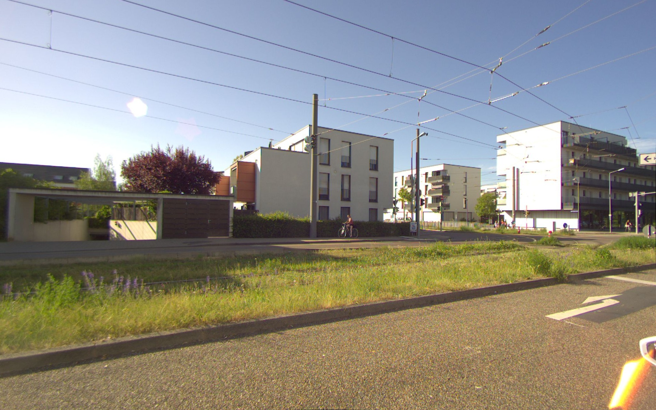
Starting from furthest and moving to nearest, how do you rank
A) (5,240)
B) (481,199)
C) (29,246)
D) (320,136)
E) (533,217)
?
(481,199) → (533,217) → (320,136) → (5,240) → (29,246)

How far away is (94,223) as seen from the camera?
35716mm

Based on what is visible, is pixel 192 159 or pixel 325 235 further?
pixel 192 159

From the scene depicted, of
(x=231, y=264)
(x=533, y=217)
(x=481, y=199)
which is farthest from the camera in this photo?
(x=481, y=199)

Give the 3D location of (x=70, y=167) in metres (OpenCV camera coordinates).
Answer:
(-47.32, -6.98, 61.22)

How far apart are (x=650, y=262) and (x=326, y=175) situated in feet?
72.9

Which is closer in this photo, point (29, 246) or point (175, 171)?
point (29, 246)

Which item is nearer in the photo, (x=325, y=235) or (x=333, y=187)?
(x=325, y=235)

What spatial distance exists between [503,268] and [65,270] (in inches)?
401

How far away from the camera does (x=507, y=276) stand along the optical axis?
23.2ft

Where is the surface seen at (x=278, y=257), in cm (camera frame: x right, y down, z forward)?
(-173, 161, 1121)

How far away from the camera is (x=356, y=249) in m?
14.0

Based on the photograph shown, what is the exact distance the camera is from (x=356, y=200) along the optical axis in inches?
1228

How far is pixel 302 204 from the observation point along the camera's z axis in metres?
28.3

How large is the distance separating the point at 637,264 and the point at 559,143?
5106cm

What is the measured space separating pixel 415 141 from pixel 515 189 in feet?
114

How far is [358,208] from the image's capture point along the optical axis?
31.3 metres

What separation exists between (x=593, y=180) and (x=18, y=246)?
2842 inches

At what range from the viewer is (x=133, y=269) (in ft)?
27.7

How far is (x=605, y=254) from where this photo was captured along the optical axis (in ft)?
33.3

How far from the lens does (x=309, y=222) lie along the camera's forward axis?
24055 millimetres

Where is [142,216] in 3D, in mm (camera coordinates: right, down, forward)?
(-14543, 669, 26061)

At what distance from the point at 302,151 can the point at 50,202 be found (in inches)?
719
